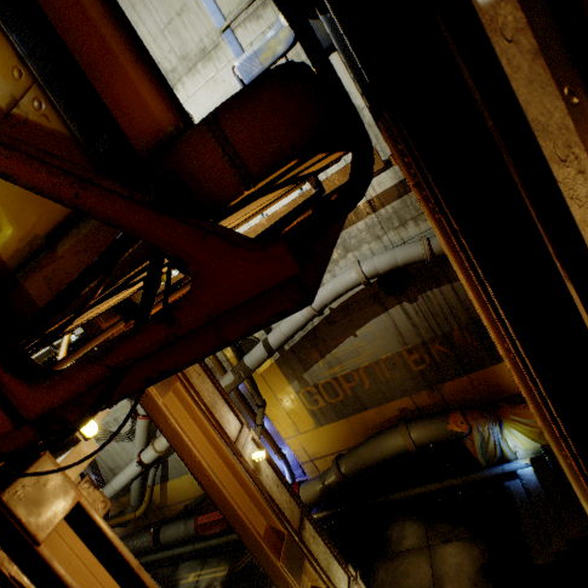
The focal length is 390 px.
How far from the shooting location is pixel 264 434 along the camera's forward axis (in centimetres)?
1301

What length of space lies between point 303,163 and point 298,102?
0.46 meters

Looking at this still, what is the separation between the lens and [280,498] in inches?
214

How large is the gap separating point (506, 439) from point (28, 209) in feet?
36.9

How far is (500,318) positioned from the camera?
1844mm

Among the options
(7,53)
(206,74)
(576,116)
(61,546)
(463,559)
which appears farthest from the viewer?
(206,74)

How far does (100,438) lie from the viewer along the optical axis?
14.5 m

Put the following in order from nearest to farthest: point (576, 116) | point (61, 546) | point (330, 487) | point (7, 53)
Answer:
point (576, 116), point (7, 53), point (61, 546), point (330, 487)

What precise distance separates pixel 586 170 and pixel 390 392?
1132 cm

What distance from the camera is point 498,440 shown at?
33.3 ft

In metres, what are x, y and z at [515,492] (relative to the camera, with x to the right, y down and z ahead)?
(4.95, 4.49, 9.19)

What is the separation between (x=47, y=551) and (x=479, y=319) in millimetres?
10162

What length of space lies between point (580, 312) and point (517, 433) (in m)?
10.3

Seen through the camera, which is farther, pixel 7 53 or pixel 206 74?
pixel 206 74

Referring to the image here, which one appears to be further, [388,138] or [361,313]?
[361,313]

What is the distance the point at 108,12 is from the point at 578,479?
4526mm

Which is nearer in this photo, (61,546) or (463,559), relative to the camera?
(61,546)

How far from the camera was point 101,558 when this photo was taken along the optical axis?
3073 millimetres

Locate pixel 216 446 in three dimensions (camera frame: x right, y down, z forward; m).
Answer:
(-0.99, 1.93, 4.80)

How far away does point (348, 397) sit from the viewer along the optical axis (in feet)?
38.9

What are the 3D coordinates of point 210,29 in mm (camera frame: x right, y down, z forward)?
(-2026, -6302, 9167)

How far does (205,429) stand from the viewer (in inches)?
187

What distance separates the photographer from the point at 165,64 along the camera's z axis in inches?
378
